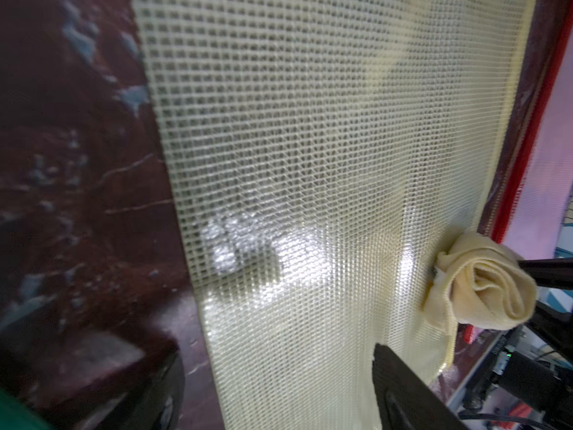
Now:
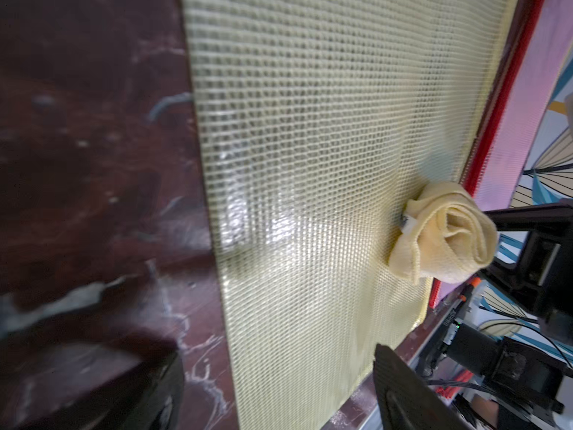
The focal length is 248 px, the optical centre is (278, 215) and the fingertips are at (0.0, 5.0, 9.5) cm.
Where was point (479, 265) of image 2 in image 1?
[514, 321]
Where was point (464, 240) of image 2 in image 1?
[495, 295]
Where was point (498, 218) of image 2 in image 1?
[543, 272]
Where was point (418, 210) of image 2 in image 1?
[447, 263]
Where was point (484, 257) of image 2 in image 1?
[520, 312]
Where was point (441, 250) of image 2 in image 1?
[474, 302]
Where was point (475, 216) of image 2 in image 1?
[506, 271]
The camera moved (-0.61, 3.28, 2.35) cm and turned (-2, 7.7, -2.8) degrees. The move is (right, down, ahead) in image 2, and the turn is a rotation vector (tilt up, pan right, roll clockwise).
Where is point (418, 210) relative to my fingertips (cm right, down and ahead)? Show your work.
In image 1: (447, 263)
Lens distortion: small, but non-square pixels can throw off triangulation
Depth by eye ≈ 17.0 cm
Right of the camera = (x − centre x) × depth / focal length = (418 − 278) × 17.0 / 248 = 9.6 cm
Down from the camera = (y − centre y) × depth / focal length = (210 − 215) × 17.0 / 248 = -0.3 cm
Offset = (right, down, depth) − fingertips = (9.6, -0.3, 17.0) − (0.0, 5.0, 9.5) = (9.6, -5.3, 7.5) cm
Between the fingers? no
